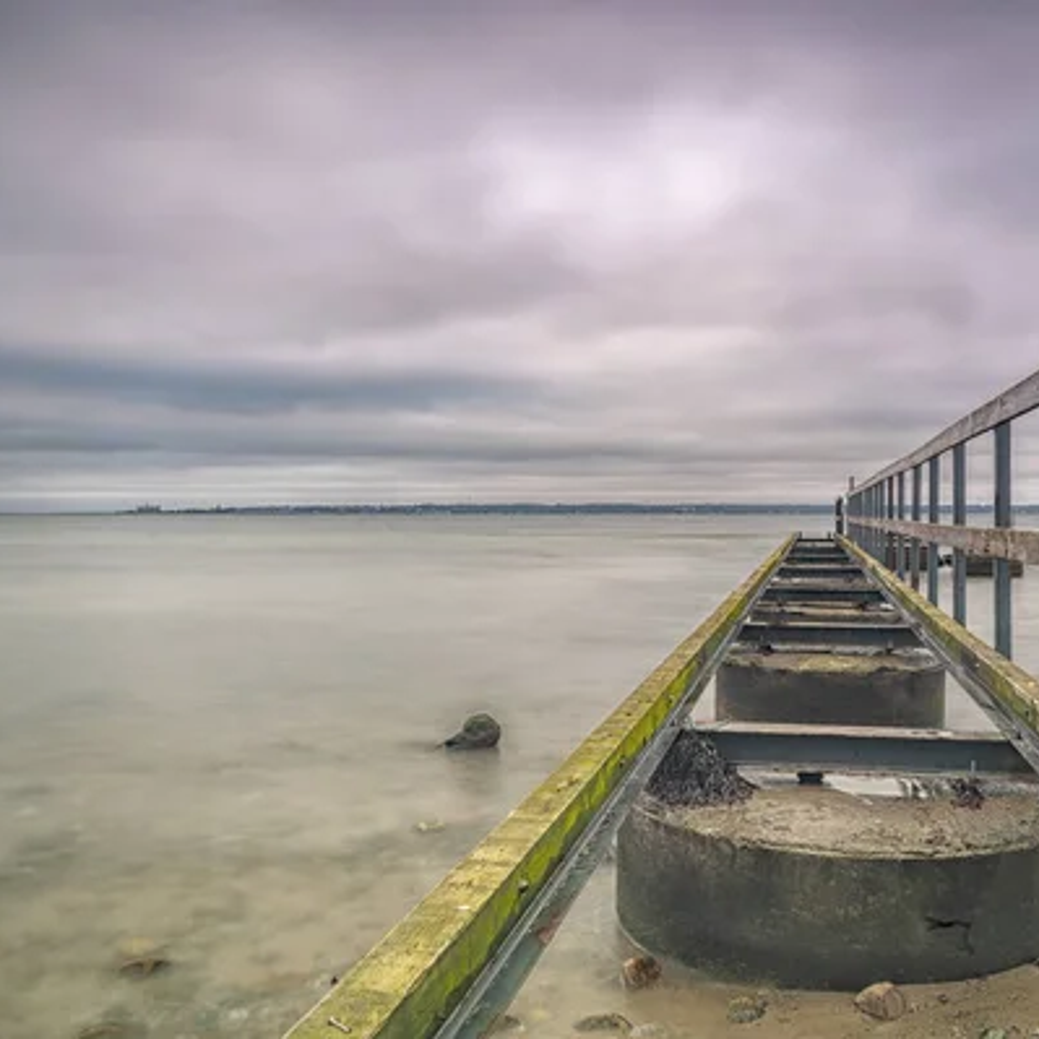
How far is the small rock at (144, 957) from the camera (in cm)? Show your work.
Endpoints: (117, 960), (171, 960)
Actual size ≈ 27.4 cm
Size in the image = 171 - 117 = 54 px
Focal length ≈ 990 px
Distance from the camera = focal length * actual size / size in the image = 990 * 27.4 / 54 = 502.3 cm
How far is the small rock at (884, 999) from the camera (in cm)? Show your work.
Endpoints: (854, 1001), (907, 1001)
Actual size ≈ 17.8 cm
Size in the image = 907 - 854 = 53 px
Distance from the camera = focal length * actual size / size in the image = 990 * 17.8 / 53 = 332.5 cm
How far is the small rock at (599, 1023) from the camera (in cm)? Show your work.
Endpoints: (573, 1024), (633, 1024)
Actual size ≈ 23.0 cm
Size in the image = 633 - 573 = 60 px
Distance from the camera = focal length * actual size / size in the image = 990 * 23.0 / 60 = 379.5 cm
